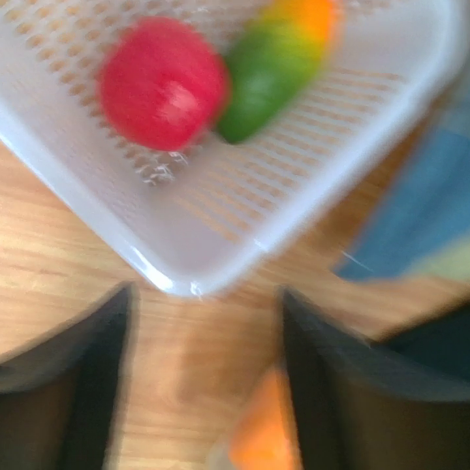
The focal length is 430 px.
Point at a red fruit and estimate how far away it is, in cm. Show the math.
Pixel: (162, 85)
Edges: (116, 129), (206, 43)
Size in pixels = sqrt((206 - 116)^2 + (129 - 43)^2) = 124 px
True size ≈ 7.0 cm
Distance = focal length * true size / size in pixels = 430 * 7.0 / 124 = 24.3 cm
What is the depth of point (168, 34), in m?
0.226
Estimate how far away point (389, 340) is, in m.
0.455
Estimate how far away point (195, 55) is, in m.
0.229
